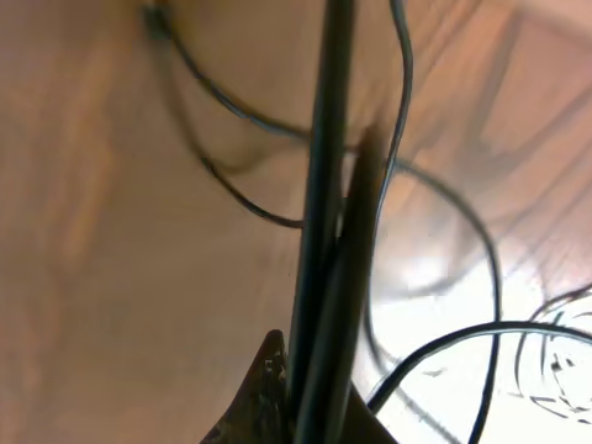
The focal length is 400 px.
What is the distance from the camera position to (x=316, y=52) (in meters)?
0.23

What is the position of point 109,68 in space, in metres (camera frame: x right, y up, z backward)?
(-0.115, 0.095, -0.242)

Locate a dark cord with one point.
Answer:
(391,164)

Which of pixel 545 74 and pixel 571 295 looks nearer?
pixel 545 74

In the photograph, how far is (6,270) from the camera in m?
0.28

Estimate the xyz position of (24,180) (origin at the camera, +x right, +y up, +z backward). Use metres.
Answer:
(-0.184, 0.028, -0.264)

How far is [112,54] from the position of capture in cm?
24.0

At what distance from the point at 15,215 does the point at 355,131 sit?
0.778 feet

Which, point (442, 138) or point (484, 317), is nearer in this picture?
point (442, 138)

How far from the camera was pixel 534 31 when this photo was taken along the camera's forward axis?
0.22 metres

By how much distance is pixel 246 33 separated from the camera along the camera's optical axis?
0.23 m

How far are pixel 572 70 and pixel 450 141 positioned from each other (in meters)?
0.07

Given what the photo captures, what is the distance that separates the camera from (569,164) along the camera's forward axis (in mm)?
235

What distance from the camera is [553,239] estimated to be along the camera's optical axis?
24.6cm

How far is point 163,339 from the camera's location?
0.28 m

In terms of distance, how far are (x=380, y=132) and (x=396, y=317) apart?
0.12 m

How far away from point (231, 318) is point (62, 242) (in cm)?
12.9
